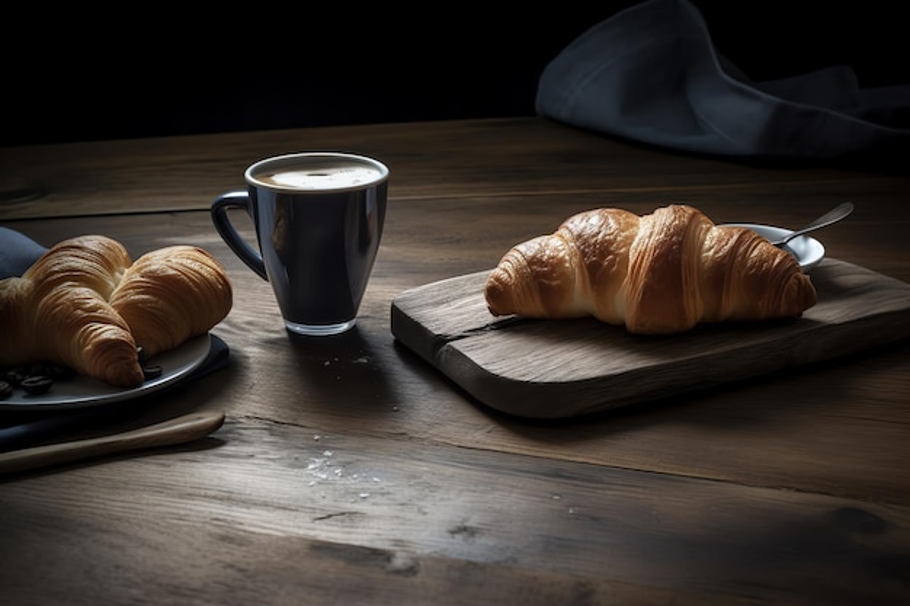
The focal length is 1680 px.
1. How far does the camera sit from the metal spoon located at (x=819, y=223)?
98.4 centimeters.
2. From where this photo was taken, how far away is the mug handle located at (x=233, y=233)?
93.5 centimeters.
3. Work out how far the golden croissant on board located at (x=650, y=272) is from the camera's viewpoint.
85.9 centimeters.
4. Camera distance of the coffee with foam located at (x=321, y=176)?
90.2 centimeters.
5. How far is point (x=641, y=358) from me, looking through this camera?
83.9 centimeters.
